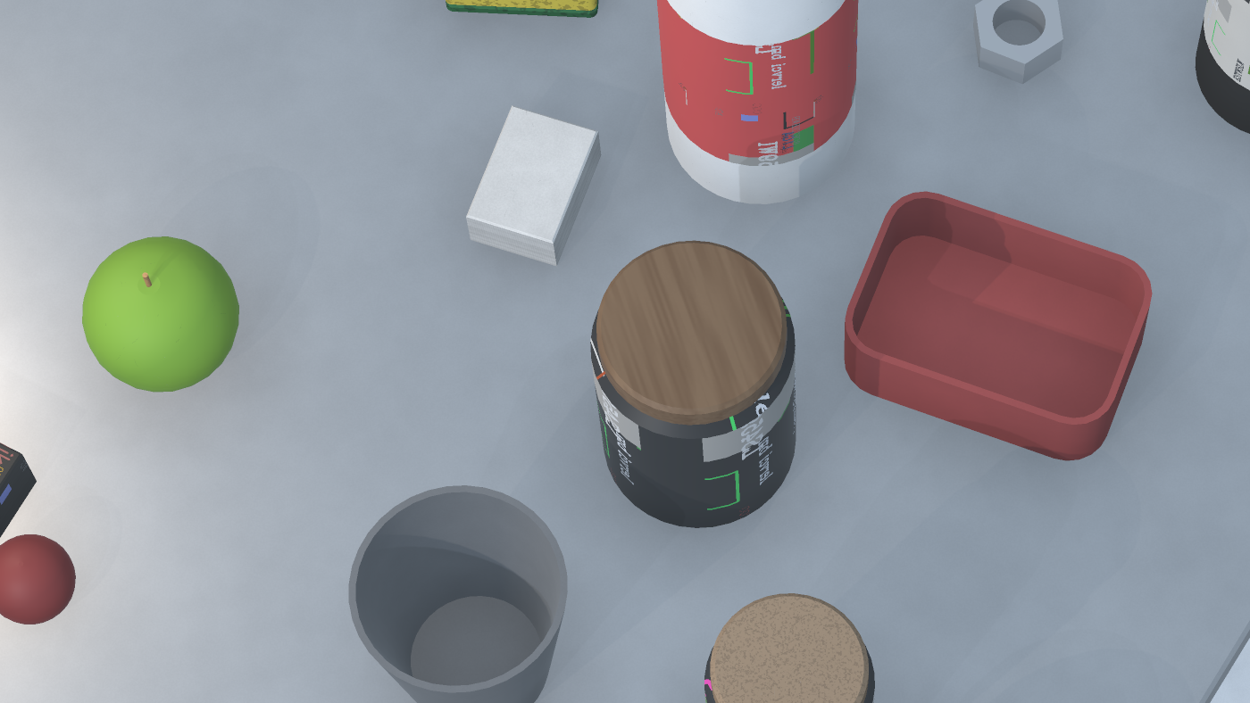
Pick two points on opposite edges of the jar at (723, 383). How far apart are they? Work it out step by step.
True span: about 8.4 cm
Edge pixels: (595, 385), (795, 383)
Span in pixels = sqrt((795 - 595)^2 + (385 - 383)^2) = 200 px
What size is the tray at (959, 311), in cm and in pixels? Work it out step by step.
True span: about 12.7 cm
Edge pixels: (860, 277), (1130, 371)
Span in pixels = sqrt((1130 - 860)^2 + (371 - 277)^2) = 286 px
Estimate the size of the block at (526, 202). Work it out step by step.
True span: about 6.6 cm
Edge pixels: (507, 251), (560, 119)
Span in pixels = sqrt((560 - 507)^2 + (251 - 119)^2) = 142 px
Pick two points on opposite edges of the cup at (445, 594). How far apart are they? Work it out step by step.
True span: about 9.0 cm
Edge pixels: (349, 594), (566, 594)
Span in pixels = 566 - 349 = 217 px
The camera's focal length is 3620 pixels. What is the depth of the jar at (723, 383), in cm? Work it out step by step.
Distance = focal length * true span / span in pixels = 3620 * 8.4 / 200 = 152.0 cm
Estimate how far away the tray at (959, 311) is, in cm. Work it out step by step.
Distance = focal length * true span / span in pixels = 3620 * 12.7 / 286 = 160.7 cm
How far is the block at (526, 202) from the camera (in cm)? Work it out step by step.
Distance = focal length * true span / span in pixels = 3620 * 6.6 / 142 = 168.3 cm
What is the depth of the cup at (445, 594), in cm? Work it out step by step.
Distance = focal length * true span / span in pixels = 3620 * 9.0 / 217 = 150.1 cm
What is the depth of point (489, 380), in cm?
164.6
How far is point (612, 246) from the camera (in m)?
1.67
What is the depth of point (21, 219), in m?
1.69
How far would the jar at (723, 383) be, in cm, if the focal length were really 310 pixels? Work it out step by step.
Distance = focal length * true span / span in pixels = 310 * 8.4 / 200 = 13.0 cm
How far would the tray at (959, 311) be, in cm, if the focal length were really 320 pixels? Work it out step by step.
Distance = focal length * true span / span in pixels = 320 * 12.7 / 286 = 14.2 cm
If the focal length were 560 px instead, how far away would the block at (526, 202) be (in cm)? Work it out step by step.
Distance = focal length * true span / span in pixels = 560 * 6.6 / 142 = 26.0 cm
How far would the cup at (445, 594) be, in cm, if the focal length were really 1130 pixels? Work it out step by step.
Distance = focal length * true span / span in pixels = 1130 * 9.0 / 217 = 46.9 cm
